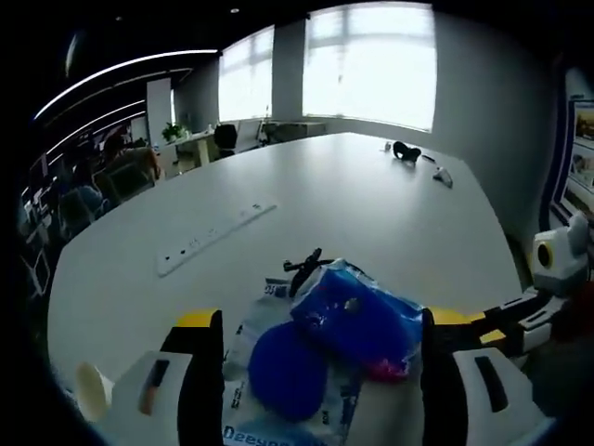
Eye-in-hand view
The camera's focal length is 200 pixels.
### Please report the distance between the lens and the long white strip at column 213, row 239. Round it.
33cm.

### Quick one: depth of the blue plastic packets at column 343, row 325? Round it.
17cm.

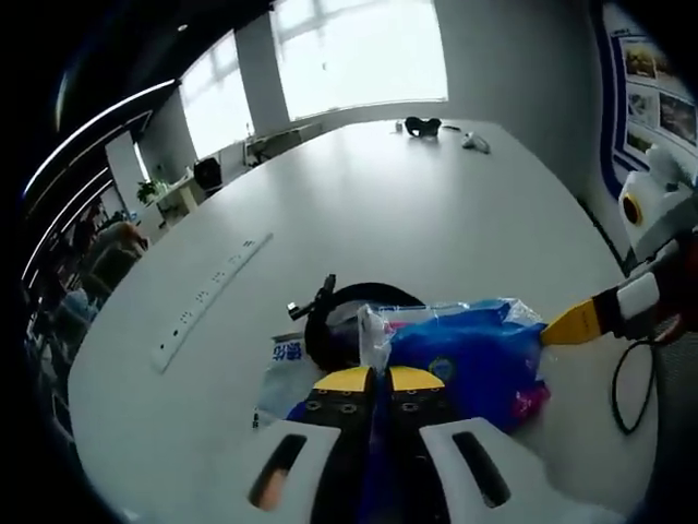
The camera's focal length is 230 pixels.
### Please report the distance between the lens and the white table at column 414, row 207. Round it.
36cm.

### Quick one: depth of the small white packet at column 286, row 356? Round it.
18cm.

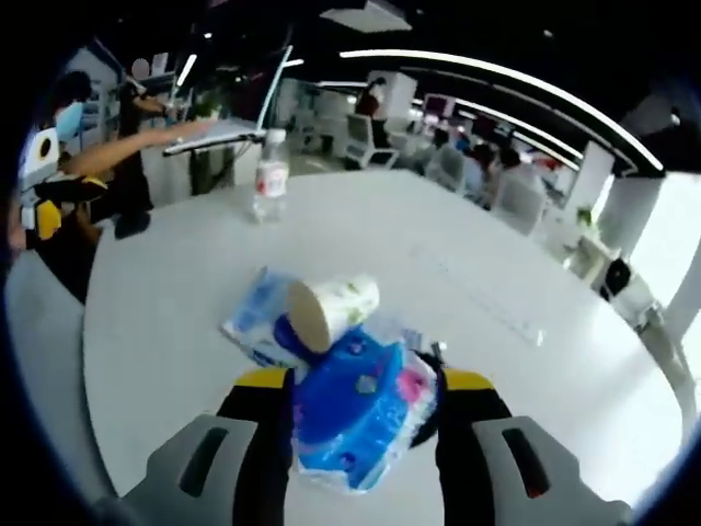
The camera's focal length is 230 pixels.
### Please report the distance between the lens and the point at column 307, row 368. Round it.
21cm.

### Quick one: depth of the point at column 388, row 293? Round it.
34cm.

